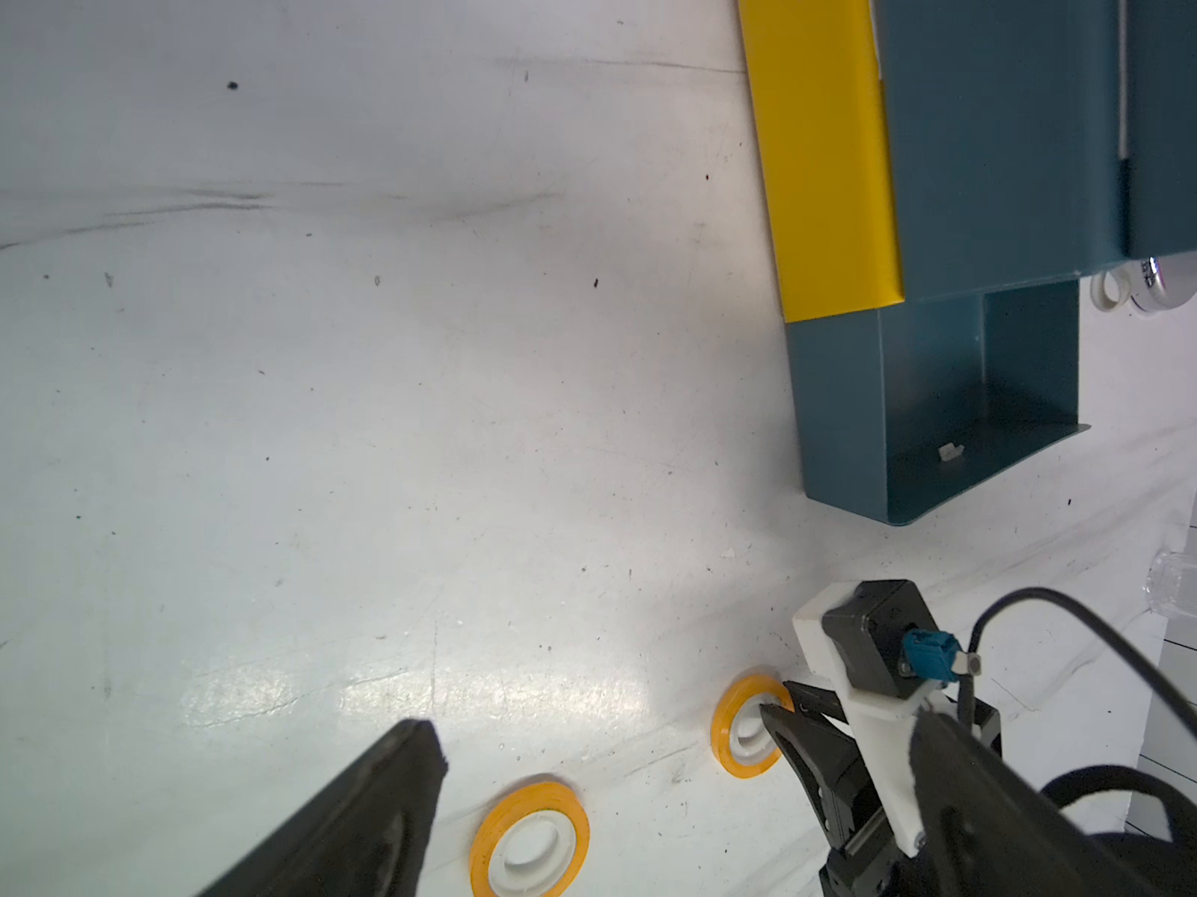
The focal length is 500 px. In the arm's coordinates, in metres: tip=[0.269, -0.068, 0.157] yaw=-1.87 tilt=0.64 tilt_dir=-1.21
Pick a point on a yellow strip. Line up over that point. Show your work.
Yellow strip: pixel (817, 91)
Going straight down, the gripper lands at: (488, 546)
Gap right in the picture ≈ 0.130 m
Gap up in the picture ≈ 0.182 m
Picture right, in the arm's axes = (cos(yaw), sin(yaw)) = (cos(-1.87), sin(-1.87)) = (-0.295, -0.956)
Picture up, in the arm's axes = (-sin(yaw), cos(yaw)) = (0.956, -0.295)
Move = gap right · picture right + gap up · picture up = 0.130 · (-0.295, -0.956) + 0.182 · (0.956, -0.295) = (0.136, -0.178) m
Target = tip + move = (0.269, -0.068) + (0.136, -0.178) = (0.405, -0.246) m
Distance to move = √(0.136² + (-0.178)²) = 0.224 m
Lined up before moving (within 0.02 m)? 0.224 ≥ 0.02, so no
